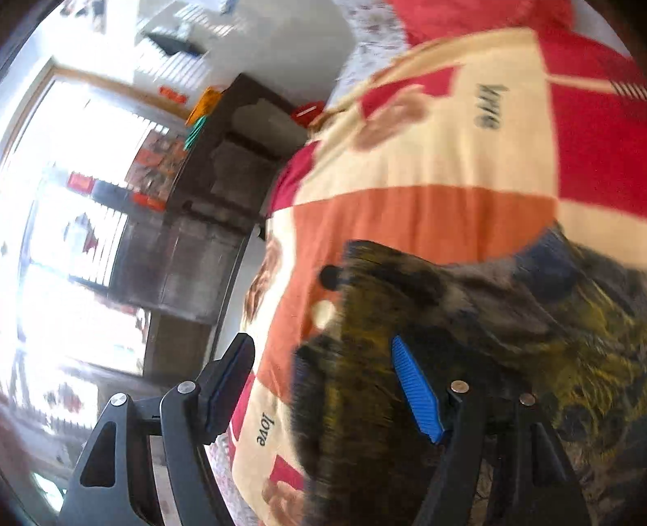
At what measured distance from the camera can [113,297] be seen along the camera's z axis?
1.541 meters

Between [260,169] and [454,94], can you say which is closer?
[454,94]

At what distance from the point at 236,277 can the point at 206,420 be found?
2.203 m

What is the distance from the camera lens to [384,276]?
0.123 m

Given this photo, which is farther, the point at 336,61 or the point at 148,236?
the point at 148,236

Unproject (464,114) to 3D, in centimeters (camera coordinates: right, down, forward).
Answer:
(12.4, -13.3, 16.7)

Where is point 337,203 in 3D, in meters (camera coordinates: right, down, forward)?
(0.016, -0.068, 0.281)

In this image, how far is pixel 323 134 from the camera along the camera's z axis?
386 millimetres

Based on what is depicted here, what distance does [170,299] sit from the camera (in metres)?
1.859

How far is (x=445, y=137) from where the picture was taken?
179 millimetres

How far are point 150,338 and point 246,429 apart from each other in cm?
208.7

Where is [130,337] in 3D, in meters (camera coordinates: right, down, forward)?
(-1.751, 0.657, 1.706)

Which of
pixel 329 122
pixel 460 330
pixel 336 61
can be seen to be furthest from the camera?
pixel 336 61

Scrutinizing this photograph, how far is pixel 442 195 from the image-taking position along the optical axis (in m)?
0.179

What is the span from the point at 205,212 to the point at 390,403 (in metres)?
2.065

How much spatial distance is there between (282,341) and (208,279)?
1.950 m

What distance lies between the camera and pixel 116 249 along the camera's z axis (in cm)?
150.0

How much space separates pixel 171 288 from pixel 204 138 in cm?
128.5

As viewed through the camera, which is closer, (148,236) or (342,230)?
(342,230)

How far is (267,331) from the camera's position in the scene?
362 millimetres

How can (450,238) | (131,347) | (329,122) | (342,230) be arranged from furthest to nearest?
1. (131,347)
2. (329,122)
3. (342,230)
4. (450,238)

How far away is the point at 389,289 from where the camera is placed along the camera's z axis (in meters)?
0.122

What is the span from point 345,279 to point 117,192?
83.30 inches
